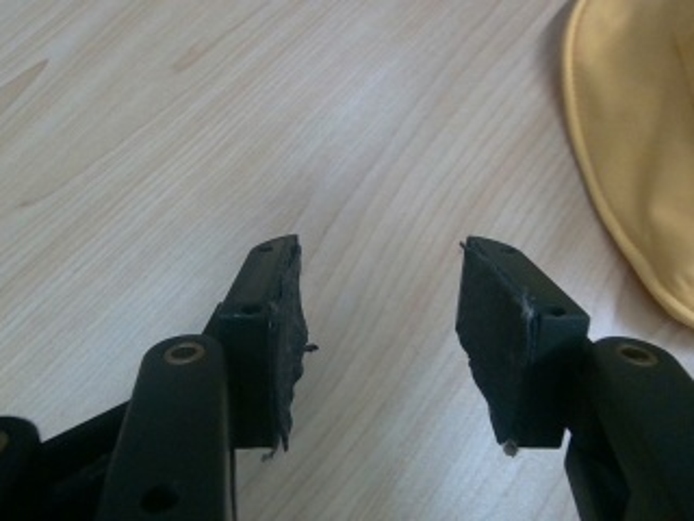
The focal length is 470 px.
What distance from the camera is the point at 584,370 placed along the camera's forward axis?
0.073 metres

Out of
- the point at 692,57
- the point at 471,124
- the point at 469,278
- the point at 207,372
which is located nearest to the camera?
the point at 207,372

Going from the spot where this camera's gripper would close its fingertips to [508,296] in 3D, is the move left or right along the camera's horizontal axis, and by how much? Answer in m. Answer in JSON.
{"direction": "right", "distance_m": 0.021}

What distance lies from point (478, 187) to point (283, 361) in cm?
14.2

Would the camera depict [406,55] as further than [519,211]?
Yes

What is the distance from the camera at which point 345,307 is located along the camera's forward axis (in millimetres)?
185

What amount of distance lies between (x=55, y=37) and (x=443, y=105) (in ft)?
0.627

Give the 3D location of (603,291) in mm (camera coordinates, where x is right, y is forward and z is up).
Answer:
(101, 186, -12)

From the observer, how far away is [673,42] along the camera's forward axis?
172 mm

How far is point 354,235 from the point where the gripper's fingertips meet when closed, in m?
0.082

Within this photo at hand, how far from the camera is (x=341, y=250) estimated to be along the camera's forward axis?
7.55 inches

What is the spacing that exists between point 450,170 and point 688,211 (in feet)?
0.284

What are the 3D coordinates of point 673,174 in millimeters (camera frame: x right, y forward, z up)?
(117, 170, 31)

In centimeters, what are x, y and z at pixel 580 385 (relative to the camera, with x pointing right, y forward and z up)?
(3.6, 7.4, -2.0)

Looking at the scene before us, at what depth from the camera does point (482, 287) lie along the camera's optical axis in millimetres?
95

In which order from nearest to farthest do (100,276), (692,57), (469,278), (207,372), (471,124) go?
(207,372) < (469,278) < (692,57) < (100,276) < (471,124)

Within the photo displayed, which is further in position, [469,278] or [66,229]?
[66,229]

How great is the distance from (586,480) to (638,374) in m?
0.017

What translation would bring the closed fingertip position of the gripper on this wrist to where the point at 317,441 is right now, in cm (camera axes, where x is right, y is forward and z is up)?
(-1.8, 5.5, -5.8)

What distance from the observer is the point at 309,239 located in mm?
193

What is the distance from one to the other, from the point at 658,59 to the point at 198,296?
7.81 inches

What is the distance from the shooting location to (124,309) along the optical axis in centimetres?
18.5

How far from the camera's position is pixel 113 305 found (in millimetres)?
186

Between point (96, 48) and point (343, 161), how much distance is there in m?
0.135

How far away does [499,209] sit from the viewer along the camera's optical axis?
19.7 cm

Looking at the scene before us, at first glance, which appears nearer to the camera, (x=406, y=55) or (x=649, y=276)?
(x=649, y=276)

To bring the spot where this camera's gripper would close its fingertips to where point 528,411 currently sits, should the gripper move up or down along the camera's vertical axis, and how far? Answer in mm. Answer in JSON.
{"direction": "down", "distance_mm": 18}
